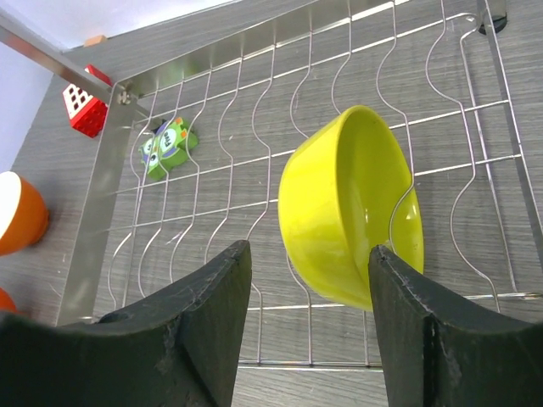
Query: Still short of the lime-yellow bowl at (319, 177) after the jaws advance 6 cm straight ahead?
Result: no
